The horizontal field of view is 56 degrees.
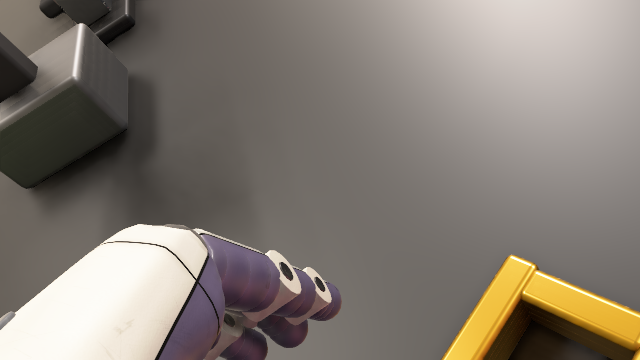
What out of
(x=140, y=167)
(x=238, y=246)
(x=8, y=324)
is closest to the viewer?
(x=8, y=324)

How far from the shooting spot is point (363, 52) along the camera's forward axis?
52.2 cm

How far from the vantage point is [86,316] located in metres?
0.10

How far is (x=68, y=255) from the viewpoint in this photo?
54.7 centimetres

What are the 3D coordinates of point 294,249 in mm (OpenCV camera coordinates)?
(-18, 48, 422)

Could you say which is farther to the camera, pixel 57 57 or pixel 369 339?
pixel 57 57

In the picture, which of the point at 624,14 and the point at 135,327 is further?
the point at 624,14

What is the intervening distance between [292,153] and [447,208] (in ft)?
0.49

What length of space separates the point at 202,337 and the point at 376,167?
322 millimetres

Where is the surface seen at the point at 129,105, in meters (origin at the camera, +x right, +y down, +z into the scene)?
(-0.209, -0.082, 0.666)

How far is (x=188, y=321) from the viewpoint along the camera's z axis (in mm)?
115

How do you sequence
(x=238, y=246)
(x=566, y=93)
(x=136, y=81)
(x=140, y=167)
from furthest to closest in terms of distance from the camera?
(x=136, y=81) > (x=140, y=167) > (x=566, y=93) > (x=238, y=246)

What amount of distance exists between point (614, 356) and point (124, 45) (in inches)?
26.46

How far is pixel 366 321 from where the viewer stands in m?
0.36

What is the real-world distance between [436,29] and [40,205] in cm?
43.1

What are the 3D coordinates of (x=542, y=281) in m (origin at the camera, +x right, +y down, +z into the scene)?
(0.107, 0.049, 0.291)

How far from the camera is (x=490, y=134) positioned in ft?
1.32

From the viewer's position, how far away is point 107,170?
0.60 metres

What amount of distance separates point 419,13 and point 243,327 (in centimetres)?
37.2

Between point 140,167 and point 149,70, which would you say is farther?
point 149,70

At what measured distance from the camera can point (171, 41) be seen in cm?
71.2

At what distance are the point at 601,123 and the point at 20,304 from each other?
0.49m

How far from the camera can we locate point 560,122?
0.38m
